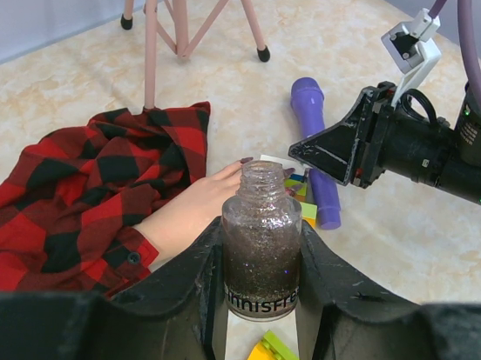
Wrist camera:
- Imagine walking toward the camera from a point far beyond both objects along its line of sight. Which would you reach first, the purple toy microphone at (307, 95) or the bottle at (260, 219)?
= the purple toy microphone
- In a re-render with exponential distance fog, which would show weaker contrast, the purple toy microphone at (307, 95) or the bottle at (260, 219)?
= the purple toy microphone
